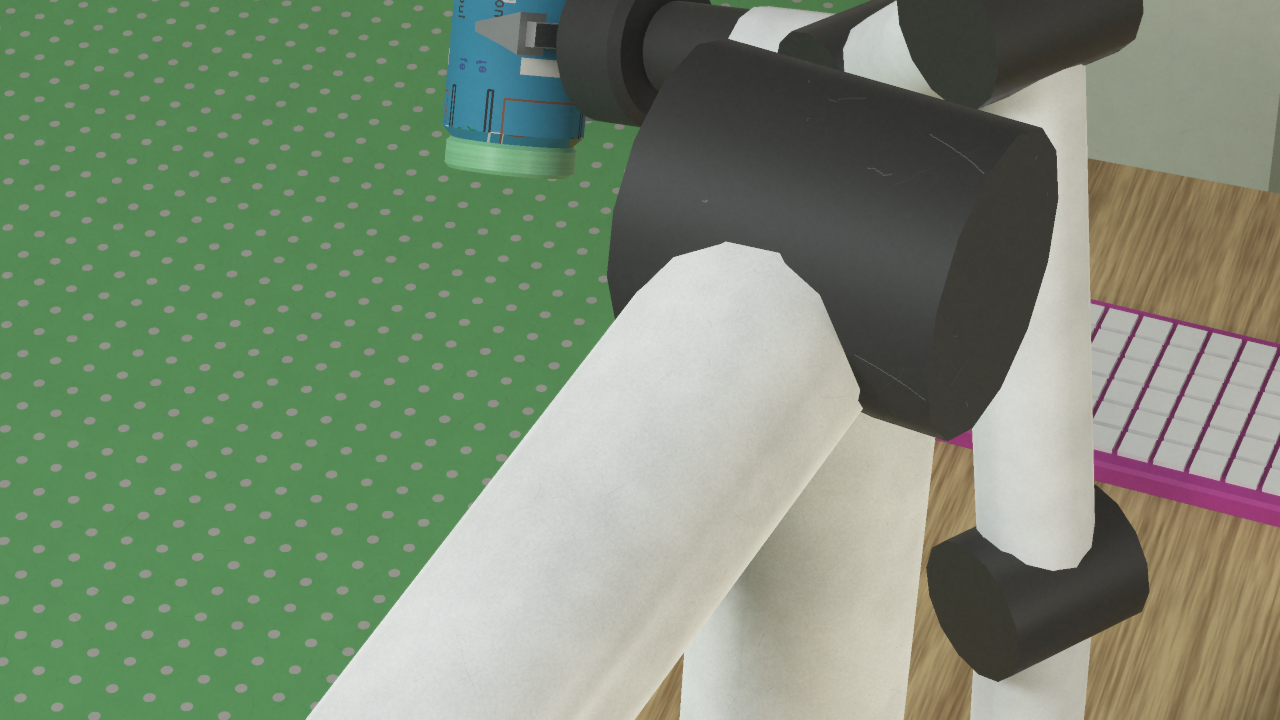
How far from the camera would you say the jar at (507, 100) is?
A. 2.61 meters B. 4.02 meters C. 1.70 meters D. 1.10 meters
C
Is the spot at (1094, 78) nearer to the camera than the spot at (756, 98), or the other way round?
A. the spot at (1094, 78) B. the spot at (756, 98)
B
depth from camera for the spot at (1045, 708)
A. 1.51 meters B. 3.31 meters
A
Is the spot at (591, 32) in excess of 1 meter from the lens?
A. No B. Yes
B
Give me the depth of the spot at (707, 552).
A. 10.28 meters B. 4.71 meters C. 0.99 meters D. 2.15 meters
C
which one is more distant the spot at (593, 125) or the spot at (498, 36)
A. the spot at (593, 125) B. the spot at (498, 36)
A
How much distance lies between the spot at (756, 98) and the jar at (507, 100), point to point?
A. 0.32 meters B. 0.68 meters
B
